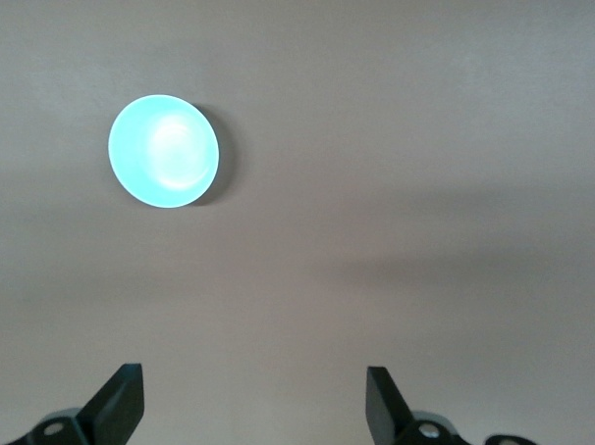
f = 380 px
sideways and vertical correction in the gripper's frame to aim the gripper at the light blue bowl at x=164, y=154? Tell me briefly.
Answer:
It's 125 mm to the left and 123 mm up.
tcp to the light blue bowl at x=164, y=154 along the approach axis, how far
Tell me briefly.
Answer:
It's 295 mm.
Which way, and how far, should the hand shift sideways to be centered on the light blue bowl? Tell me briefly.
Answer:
Around 125 mm to the left.
